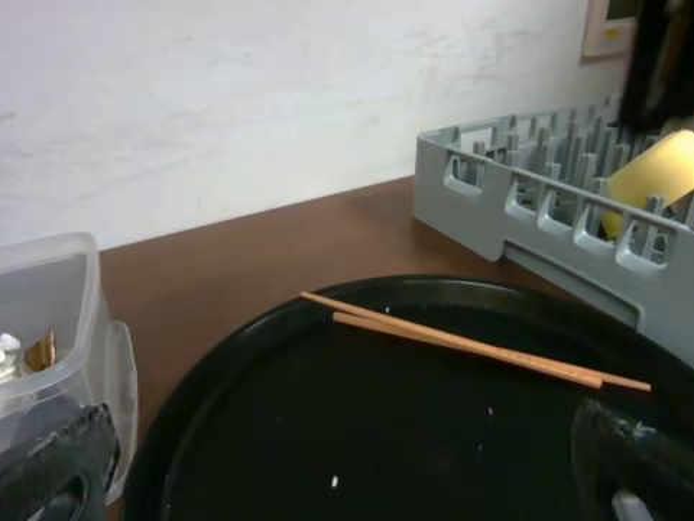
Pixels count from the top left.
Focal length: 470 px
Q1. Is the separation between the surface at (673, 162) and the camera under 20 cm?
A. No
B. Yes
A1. A.

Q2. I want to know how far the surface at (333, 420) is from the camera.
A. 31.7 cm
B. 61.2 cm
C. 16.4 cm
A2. A.

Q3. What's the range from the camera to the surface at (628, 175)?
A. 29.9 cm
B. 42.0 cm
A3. B.

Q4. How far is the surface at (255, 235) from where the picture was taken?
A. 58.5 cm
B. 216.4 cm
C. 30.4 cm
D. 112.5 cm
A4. A.

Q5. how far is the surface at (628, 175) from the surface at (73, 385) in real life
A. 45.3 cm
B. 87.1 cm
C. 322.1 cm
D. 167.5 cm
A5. A.

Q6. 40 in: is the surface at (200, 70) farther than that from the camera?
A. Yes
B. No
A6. B.

